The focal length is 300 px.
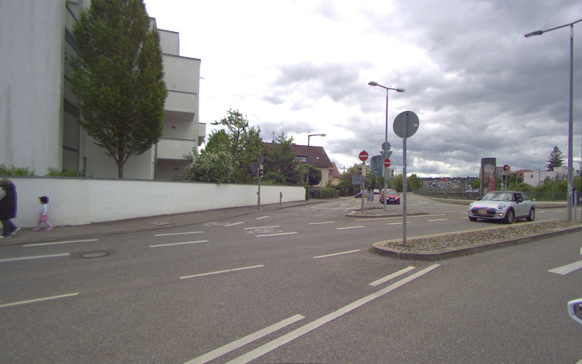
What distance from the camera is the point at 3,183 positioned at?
26.9 feet

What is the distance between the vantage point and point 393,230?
9.83 metres

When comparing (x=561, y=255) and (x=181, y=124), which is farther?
(x=181, y=124)

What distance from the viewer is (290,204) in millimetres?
24425

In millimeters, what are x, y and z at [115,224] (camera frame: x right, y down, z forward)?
(-6300, 1371, 10566)

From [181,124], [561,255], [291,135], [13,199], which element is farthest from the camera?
[291,135]

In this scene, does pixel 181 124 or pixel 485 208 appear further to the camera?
pixel 181 124

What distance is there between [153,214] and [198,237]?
5981 mm

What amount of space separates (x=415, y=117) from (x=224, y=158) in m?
13.8

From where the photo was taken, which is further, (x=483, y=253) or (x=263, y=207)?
(x=263, y=207)

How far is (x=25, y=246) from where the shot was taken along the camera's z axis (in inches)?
287

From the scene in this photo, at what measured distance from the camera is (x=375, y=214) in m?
15.5

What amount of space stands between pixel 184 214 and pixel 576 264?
44.6ft

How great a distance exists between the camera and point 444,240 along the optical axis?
7069 mm

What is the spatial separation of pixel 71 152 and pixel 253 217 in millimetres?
9794

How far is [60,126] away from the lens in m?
11.9

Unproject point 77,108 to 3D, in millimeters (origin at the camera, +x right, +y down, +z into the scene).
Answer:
(-10170, -3406, 14041)

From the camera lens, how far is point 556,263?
5.84 m

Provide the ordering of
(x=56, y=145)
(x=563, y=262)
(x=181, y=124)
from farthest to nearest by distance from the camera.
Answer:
(x=181, y=124)
(x=56, y=145)
(x=563, y=262)

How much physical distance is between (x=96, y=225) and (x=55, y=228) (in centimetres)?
114

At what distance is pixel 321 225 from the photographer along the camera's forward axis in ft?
36.3

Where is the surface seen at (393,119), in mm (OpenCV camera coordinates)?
(2349, -1445, 6973)

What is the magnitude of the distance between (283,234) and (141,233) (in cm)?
442
